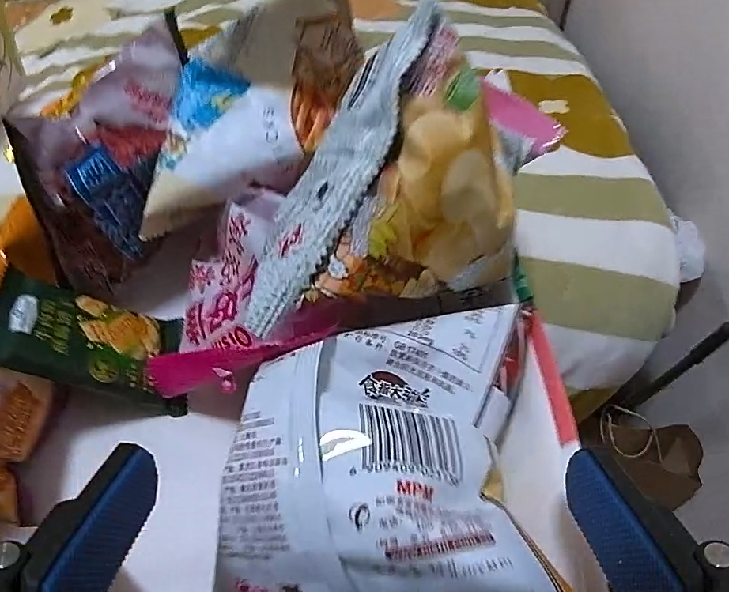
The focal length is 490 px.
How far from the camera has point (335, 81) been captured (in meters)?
0.20

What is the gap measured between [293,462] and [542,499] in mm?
77

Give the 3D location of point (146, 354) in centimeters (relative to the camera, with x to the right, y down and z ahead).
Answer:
(-9.8, 2.6, 20.2)

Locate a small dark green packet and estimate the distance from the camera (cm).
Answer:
(81, 341), 18.1 cm

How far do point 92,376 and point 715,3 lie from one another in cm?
90.5

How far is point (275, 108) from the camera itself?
198 millimetres

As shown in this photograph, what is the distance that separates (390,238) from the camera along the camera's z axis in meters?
0.15

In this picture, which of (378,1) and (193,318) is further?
(378,1)

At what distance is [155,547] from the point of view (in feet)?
0.53

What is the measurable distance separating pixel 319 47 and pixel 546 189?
0.41 metres

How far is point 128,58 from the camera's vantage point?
0.19 metres

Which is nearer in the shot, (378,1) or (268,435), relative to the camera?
(268,435)

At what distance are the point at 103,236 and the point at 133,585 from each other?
0.485 feet

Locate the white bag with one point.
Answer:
[388, 484]

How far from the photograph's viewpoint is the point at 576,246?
0.48 meters

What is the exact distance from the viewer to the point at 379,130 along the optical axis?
145mm

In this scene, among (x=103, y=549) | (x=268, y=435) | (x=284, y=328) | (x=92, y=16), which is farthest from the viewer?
(x=92, y=16)

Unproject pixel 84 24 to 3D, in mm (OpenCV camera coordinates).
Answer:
(-617, -614, 826)

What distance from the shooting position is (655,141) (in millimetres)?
739
